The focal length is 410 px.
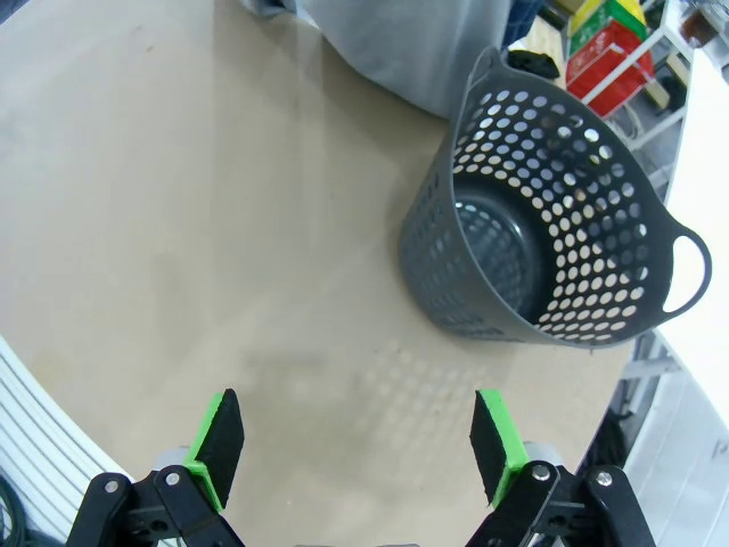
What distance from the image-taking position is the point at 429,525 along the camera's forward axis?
0.416m

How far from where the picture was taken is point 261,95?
0.483 metres

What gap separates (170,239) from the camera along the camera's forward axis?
420mm

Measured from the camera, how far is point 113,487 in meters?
0.079

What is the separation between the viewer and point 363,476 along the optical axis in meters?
0.413

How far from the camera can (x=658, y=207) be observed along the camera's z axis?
322 millimetres

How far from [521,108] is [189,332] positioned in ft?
1.316

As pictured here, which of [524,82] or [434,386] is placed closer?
[524,82]

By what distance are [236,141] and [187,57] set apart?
16.7cm

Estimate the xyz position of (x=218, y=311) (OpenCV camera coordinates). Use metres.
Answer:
(-0.155, 0.028, 0.417)

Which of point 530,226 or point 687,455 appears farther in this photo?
point 687,455

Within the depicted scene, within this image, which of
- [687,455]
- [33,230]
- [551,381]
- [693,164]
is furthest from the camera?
[687,455]

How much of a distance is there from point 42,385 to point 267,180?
35.6 centimetres

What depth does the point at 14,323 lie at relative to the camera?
35.4 centimetres

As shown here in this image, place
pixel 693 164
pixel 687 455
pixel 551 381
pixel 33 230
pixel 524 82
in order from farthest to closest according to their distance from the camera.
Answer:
pixel 687 455 > pixel 693 164 > pixel 551 381 > pixel 33 230 > pixel 524 82

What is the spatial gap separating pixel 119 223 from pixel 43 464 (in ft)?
0.964

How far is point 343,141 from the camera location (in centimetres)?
49.2

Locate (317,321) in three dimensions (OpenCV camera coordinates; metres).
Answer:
(-0.051, 0.040, 0.438)

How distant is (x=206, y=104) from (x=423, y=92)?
0.276 metres

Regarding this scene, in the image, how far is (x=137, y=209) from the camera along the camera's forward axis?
1.371ft

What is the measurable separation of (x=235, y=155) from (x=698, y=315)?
0.811 m

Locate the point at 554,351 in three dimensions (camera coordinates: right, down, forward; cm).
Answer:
(24.6, 8.7, 49.6)

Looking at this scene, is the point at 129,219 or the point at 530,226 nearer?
the point at 129,219
